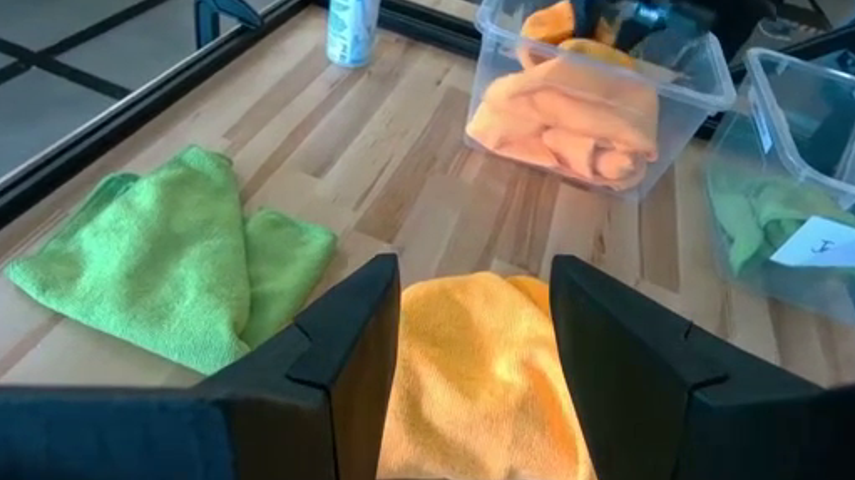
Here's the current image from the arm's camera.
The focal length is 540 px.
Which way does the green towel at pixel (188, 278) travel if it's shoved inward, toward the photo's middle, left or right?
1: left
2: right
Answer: 2
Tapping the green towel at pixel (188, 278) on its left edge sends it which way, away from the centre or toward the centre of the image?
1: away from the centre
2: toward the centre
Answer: 2
